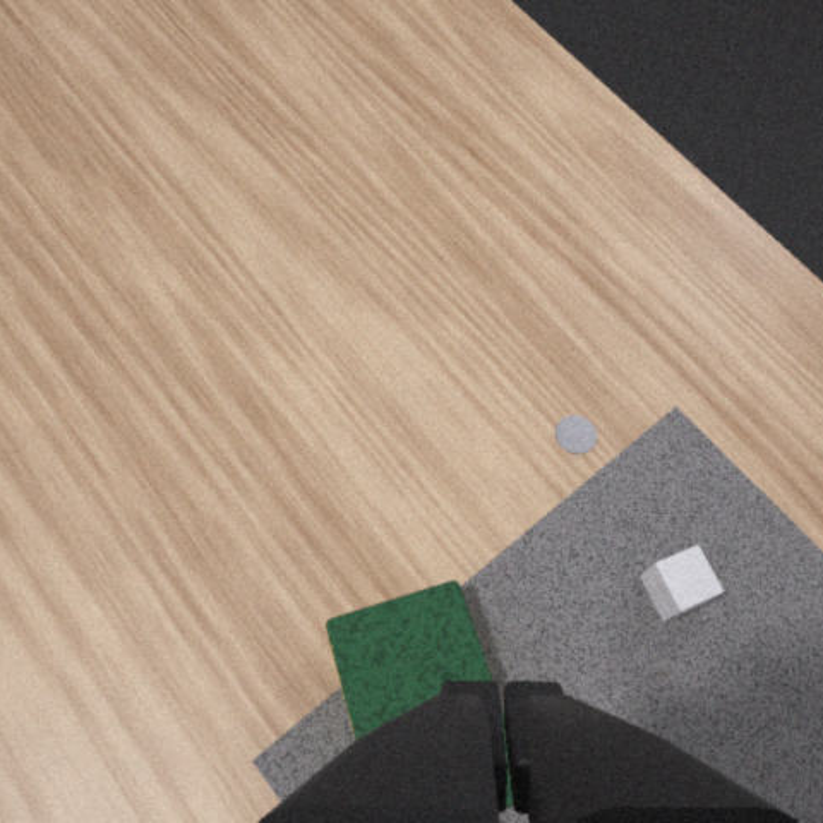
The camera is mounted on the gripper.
Does aligning the hand with the sponge at [405, 654] involve moving right?
A: No B: Yes
A
is the cube at [681, 583] left of the jaws
A: No B: Yes
A
Work out how much the end effector should move sideways and vertically to point at pixel [355, 330].
A: 2.7 inches to the right, then 1.4 inches up B: 2.7 inches to the right, then 1.4 inches down C: 2.7 inches to the left, then 1.4 inches up D: 2.7 inches to the left, then 1.4 inches down
C
Estimate how far the coin sits to the left or right of the gripper tips.
A: 2.5 inches to the right B: 2.5 inches to the left
A
